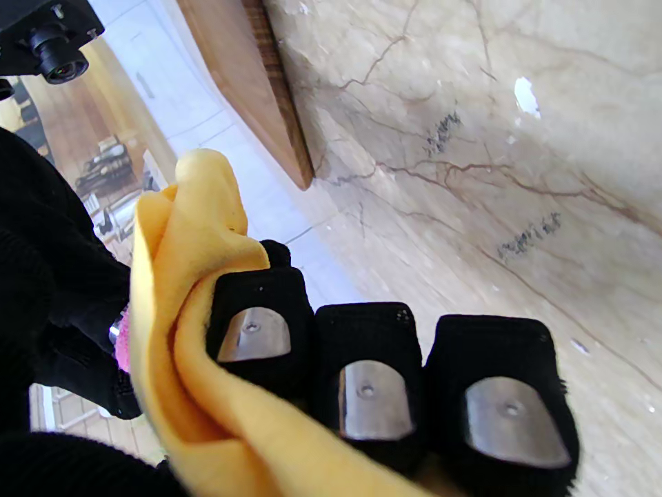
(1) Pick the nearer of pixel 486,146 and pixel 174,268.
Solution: Pixel 174,268.
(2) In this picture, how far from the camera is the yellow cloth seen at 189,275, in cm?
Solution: 11.1 centimeters.
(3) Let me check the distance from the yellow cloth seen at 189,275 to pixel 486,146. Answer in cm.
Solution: 11.5 centimeters.
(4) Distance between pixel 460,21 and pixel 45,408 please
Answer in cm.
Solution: 61.7 centimeters.
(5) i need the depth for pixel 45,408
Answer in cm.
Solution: 46.7 centimeters.
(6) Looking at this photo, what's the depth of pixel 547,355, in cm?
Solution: 9.4 centimeters.
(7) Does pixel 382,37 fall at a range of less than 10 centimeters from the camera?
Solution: No.
